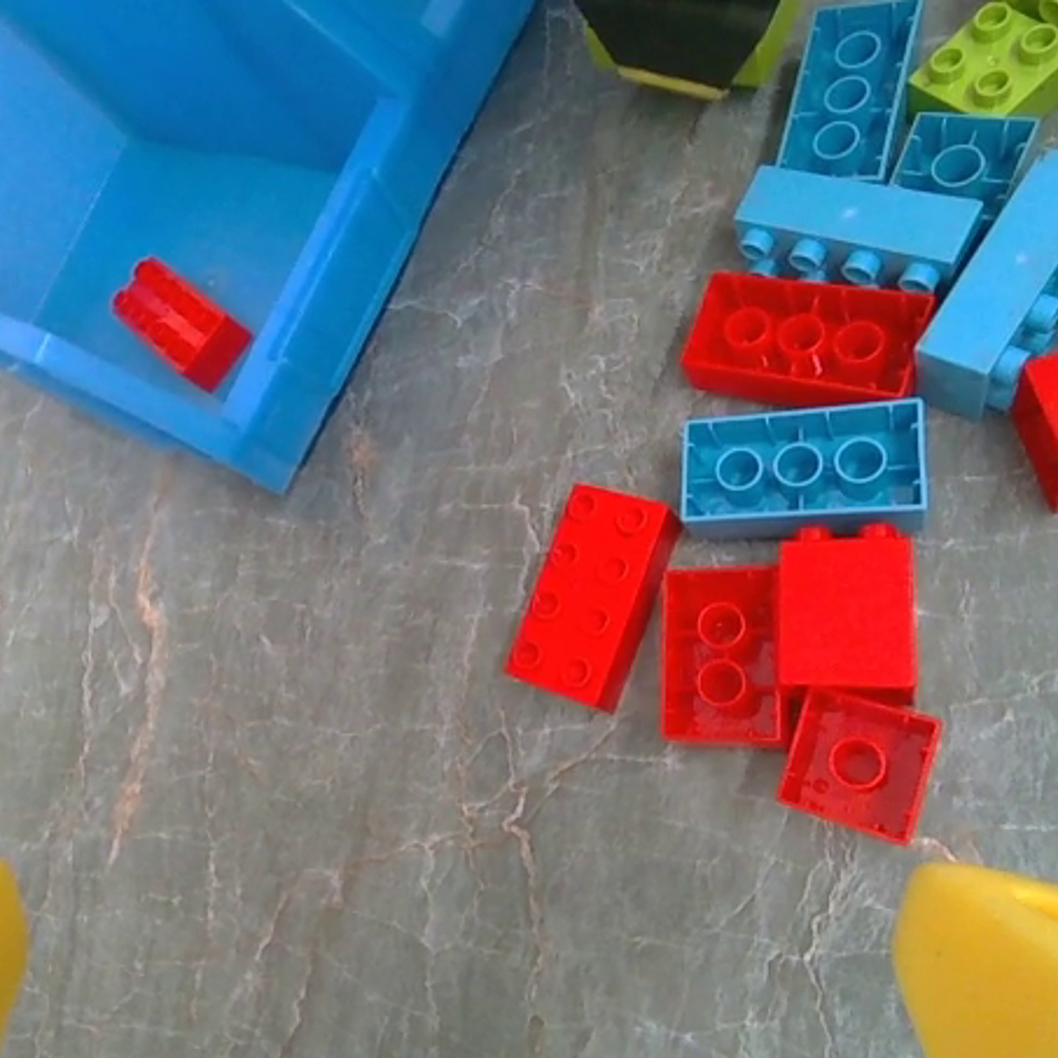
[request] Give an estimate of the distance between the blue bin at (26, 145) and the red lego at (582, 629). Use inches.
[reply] It's about 14.4 inches.
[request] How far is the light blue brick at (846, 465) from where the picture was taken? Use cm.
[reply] I'd estimate 25.6 centimeters.
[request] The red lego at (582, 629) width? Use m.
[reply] I'd put it at 0.034 meters.
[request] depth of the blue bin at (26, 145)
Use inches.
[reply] It's about 17.2 inches away.
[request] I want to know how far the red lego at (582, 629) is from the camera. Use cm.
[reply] It's about 27.1 centimeters away.
